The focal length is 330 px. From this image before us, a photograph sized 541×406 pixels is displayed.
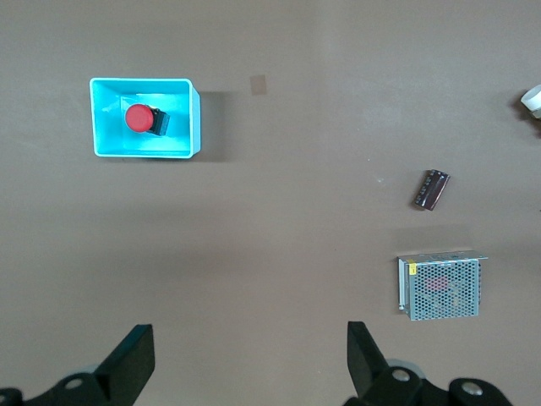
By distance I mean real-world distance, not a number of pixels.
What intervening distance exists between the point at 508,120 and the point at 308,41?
334 mm

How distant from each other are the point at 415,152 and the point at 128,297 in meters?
0.546

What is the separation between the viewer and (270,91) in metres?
0.512

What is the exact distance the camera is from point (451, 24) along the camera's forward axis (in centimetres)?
48.7

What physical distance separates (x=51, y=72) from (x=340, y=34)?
459 millimetres

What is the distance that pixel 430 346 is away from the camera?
1.890 feet

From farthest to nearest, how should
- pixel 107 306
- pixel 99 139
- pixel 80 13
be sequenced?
pixel 107 306 > pixel 80 13 > pixel 99 139

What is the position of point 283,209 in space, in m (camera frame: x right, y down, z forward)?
(0.017, 0.004, 0.543)

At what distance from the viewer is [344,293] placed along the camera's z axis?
1.851 ft

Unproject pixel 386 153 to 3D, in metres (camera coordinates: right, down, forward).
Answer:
(0.181, -0.085, 0.522)

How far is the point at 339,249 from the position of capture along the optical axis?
552 millimetres

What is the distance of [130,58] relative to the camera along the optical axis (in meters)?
0.511

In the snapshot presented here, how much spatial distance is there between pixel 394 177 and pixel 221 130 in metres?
0.288

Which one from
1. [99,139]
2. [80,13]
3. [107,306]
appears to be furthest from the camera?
[107,306]

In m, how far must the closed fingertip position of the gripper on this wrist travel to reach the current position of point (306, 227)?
0.389

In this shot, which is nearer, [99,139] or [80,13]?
[99,139]

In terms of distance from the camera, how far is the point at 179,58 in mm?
508

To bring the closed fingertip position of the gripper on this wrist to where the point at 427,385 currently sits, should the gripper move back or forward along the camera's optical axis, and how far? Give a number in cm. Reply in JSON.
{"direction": "back", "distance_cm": 6.0}

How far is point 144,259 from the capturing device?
56.6 cm

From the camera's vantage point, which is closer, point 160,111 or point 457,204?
point 160,111

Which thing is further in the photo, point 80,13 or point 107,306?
point 107,306

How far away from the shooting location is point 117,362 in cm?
11.7

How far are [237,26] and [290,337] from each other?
52.1 centimetres

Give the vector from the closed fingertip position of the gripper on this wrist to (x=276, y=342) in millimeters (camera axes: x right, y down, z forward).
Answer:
(17, 180, 420)

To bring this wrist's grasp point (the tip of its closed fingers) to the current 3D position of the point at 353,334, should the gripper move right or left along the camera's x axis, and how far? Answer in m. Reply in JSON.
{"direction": "right", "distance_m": 0.044}

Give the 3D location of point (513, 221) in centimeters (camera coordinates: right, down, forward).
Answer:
(39.5, 2.4, 53.3)

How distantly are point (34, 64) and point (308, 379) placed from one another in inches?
27.76
